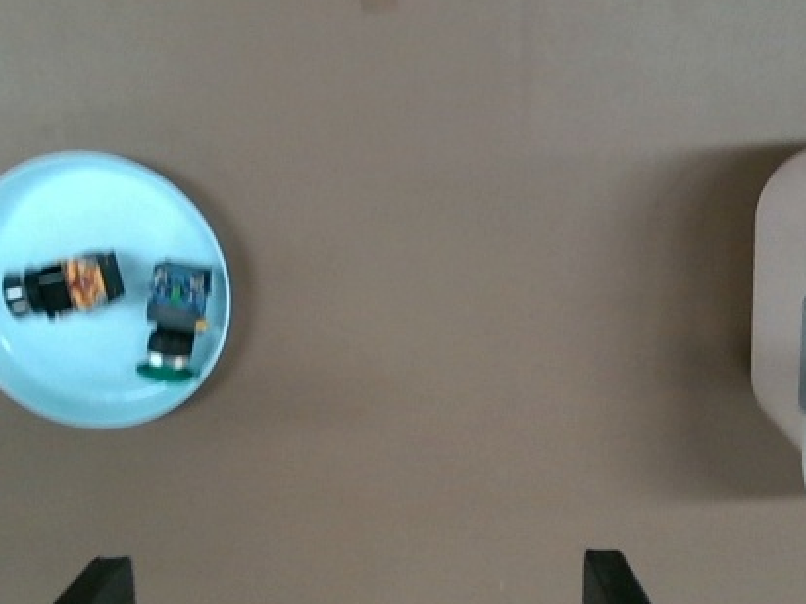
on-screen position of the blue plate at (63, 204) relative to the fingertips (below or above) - Above
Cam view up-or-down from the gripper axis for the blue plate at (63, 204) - Up
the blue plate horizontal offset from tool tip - Left: 22.4 centimeters
